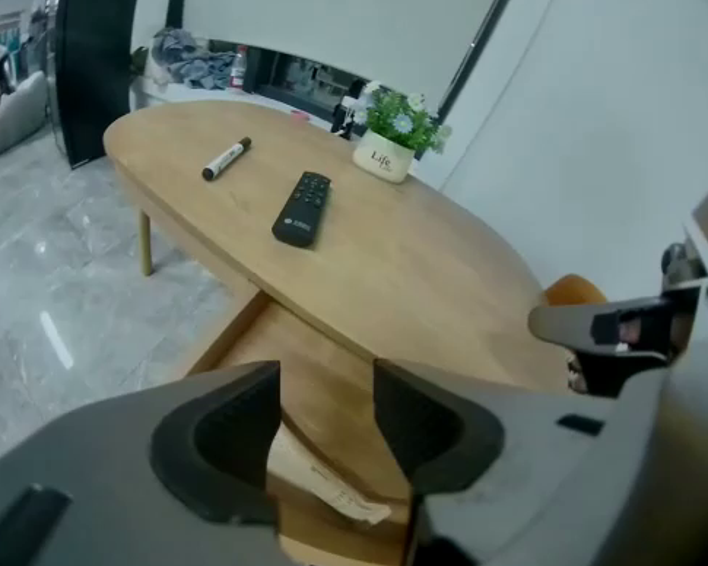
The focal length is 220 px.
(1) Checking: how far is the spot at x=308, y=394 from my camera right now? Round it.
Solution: 9 inches
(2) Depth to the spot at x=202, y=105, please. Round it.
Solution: 14 inches
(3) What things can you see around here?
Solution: There is a wooden table with an open drawer, a marker, a black remote, a potted plant with flowers, and some gripper parts.
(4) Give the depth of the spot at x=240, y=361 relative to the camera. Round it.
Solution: 9 inches
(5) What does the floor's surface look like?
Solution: Glossy grey with marble-like veining
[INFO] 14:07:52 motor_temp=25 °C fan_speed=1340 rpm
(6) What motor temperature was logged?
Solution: The logged motor temperature was 25 °C.
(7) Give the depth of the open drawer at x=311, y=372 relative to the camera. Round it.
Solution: 10 inches
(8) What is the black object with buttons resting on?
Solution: The wooden table
